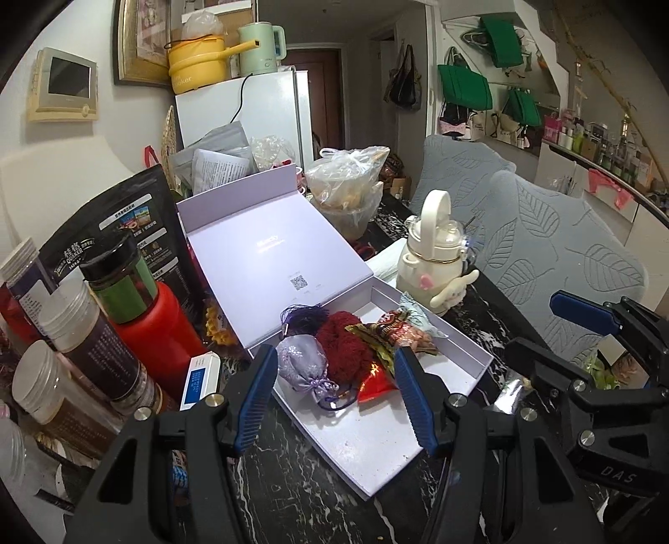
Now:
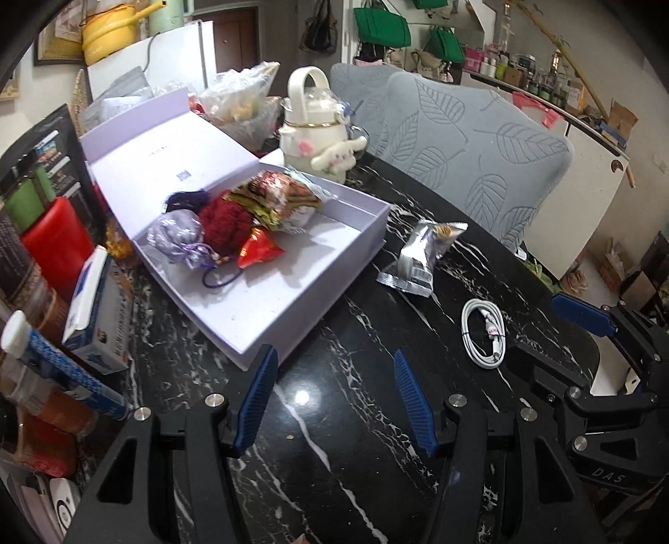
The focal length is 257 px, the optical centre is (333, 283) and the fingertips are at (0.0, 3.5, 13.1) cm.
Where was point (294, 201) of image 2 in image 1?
[417, 351]
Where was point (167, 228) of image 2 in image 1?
[295, 361]
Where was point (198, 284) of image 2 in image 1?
[311, 403]
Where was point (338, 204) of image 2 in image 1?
[448, 342]
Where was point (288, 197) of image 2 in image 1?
[415, 349]
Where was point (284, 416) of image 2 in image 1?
[379, 524]
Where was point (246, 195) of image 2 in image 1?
[372, 335]
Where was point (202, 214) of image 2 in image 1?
[321, 335]
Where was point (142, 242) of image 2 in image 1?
[258, 354]
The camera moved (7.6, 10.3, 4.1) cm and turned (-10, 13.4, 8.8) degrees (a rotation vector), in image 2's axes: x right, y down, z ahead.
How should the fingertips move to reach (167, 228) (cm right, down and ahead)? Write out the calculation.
Same point in image 1: (295, 361)
Lens distortion: too large to triangulate
Depth ≈ 21.7 cm
Right of the camera ≈ -16.8 cm
Down from the camera ≈ -5.5 cm
From the fingertips = (right, down, depth) - fingertips = (-16.8, -5.5, 21.7) - (0.0, 3.5, 13.1) = (-16.8, -9.0, 8.6) cm
Between the fingers? no
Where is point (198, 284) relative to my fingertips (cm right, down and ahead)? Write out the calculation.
Same point in image 1: (311, 403)
Lens distortion: too large to triangulate
Depth ≈ 26.3 cm
Right of the camera ≈ -15.3 cm
Down from the camera ≈ 0.2 cm
From the fingertips = (right, down, depth) - fingertips = (-15.3, 0.2, 26.3) - (0.0, 3.5, 13.1) = (-15.3, -3.3, 13.2) cm
Between the fingers? no
